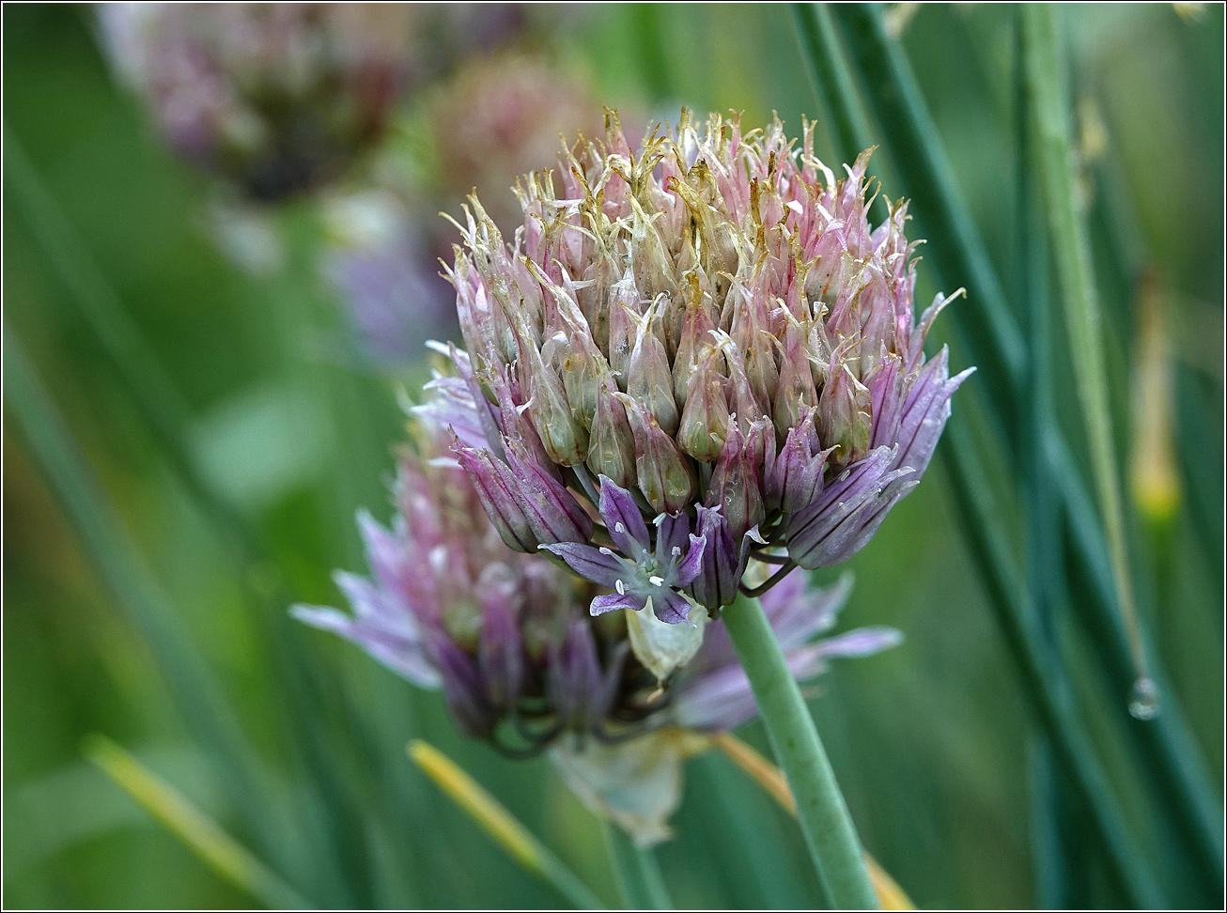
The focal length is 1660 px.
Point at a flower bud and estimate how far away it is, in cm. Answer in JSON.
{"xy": [658, 461], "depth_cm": 9.6}
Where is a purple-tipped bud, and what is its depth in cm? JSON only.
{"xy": [652, 376], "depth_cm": 9.7}
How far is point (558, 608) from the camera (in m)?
0.12
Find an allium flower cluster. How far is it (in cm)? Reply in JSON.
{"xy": [553, 641], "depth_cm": 12.1}
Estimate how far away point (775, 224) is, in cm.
10.0
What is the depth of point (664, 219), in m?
0.10
